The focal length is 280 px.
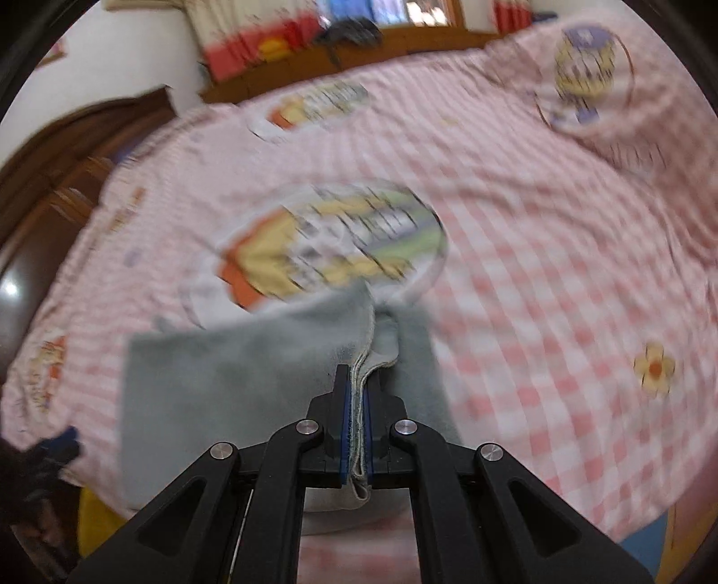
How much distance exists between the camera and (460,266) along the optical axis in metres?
0.244

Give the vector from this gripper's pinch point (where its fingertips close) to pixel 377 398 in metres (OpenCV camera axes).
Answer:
(0.005, -0.001, -0.032)

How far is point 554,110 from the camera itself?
37.4 cm

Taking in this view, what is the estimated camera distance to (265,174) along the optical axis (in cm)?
48.2

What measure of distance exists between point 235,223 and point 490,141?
1.513ft

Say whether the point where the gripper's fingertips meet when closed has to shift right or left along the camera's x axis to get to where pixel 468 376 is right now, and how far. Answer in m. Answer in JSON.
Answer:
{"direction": "right", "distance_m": 0.076}

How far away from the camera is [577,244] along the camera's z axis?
22.5cm

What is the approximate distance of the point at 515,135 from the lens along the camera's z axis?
397mm

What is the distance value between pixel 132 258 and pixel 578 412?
0.737 meters

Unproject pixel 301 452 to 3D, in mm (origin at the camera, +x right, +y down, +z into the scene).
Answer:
(-17, 43, 71)

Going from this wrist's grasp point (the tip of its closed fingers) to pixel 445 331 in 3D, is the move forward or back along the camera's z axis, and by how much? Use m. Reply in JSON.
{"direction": "forward", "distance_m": 0.080}

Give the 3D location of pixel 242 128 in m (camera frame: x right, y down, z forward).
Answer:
(-0.354, -0.530, 0.666)

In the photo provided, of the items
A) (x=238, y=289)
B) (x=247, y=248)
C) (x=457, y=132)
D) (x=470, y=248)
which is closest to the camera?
(x=470, y=248)

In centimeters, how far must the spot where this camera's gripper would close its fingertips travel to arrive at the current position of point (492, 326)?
12.7

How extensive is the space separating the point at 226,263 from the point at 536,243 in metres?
0.371

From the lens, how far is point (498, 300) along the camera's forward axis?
21.3 cm

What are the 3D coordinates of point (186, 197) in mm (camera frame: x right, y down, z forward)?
(-407, -246, 523)

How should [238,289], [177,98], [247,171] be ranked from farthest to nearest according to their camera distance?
1. [177,98]
2. [247,171]
3. [238,289]

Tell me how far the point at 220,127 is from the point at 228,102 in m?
1.520

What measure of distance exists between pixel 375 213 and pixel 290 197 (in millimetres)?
152

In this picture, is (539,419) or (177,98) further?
(177,98)

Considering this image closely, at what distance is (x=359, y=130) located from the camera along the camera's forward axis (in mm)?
527

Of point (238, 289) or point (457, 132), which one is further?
point (457, 132)

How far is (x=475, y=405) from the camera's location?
166mm

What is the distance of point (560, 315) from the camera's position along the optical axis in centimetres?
18.9

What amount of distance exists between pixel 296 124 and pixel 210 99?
6.268ft

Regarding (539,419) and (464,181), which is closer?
(539,419)
